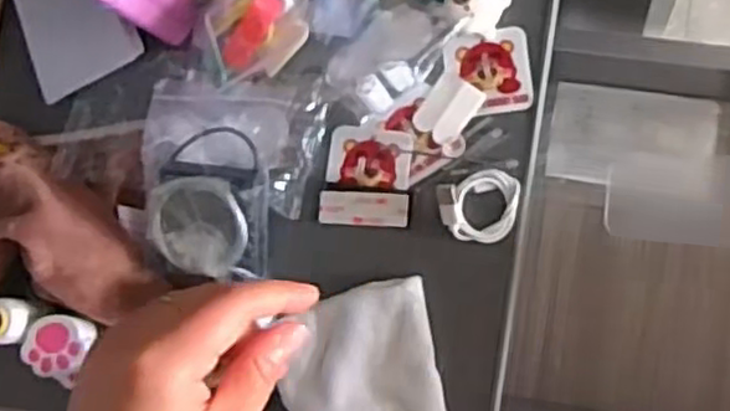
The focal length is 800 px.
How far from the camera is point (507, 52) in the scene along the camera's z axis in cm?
51.2

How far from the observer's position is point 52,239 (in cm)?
50.8

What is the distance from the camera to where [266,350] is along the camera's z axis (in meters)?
0.323

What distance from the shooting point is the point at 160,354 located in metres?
0.289

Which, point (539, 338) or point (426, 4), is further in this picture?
point (539, 338)

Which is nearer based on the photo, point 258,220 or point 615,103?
point 258,220

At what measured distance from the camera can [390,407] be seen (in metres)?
0.495

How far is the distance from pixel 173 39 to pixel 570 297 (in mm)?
348

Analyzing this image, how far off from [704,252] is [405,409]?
10.69 inches

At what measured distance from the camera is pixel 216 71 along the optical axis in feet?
1.668

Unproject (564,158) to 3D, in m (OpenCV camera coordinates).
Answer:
(0.161, -0.038, 0.626)

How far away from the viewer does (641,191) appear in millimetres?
602

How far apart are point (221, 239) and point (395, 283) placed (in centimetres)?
11.0

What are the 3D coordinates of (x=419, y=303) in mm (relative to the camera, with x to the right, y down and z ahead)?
(35, 61, 498)

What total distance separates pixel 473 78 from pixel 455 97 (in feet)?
0.056

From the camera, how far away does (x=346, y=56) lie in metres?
0.515

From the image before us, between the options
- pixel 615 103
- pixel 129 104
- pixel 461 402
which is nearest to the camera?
pixel 461 402

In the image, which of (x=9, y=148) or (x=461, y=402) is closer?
(x=461, y=402)

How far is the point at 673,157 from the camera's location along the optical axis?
0.597 metres

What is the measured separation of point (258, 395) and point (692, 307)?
401 mm

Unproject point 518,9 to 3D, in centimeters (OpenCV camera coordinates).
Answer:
(10.0, -12.8, 51.1)

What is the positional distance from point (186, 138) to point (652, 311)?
36.6 centimetres

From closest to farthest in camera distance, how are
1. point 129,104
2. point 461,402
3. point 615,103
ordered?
1. point 461,402
2. point 129,104
3. point 615,103
